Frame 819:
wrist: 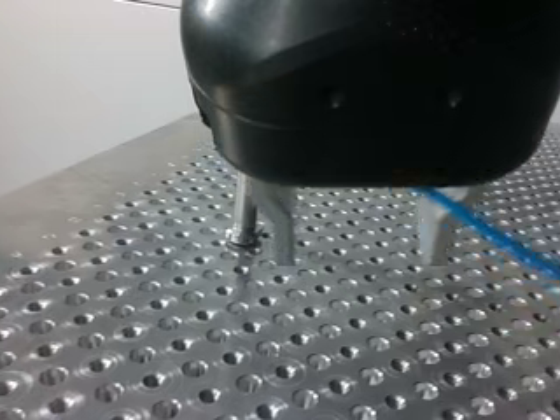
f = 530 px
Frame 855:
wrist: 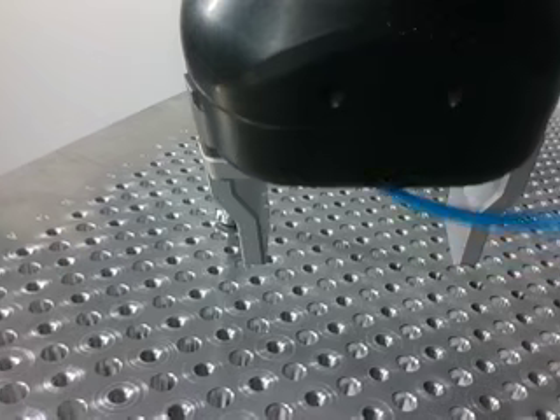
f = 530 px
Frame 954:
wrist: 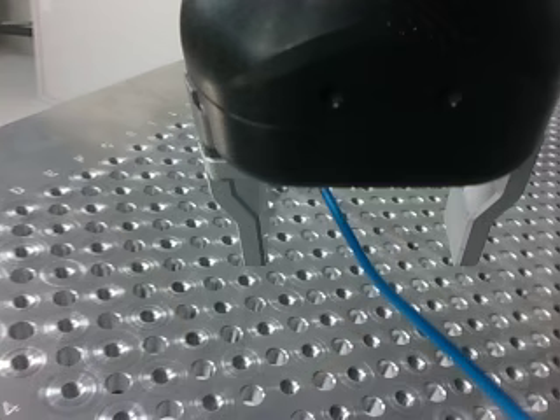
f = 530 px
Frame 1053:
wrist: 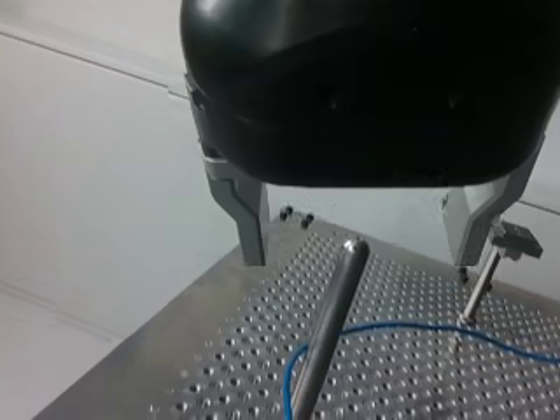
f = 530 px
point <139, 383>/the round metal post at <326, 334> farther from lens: point <139, 383>
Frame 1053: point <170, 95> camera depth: 1226 millimetres
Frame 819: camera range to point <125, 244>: 269 millimetres
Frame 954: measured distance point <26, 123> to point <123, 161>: 59 millimetres
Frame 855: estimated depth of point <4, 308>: 207 millimetres
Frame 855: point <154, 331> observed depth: 203 millimetres
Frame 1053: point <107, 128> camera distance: 1299 millimetres
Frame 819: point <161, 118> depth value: 1332 millimetres
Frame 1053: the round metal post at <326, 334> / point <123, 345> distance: 194 millimetres
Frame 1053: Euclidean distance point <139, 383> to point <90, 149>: 1089 millimetres
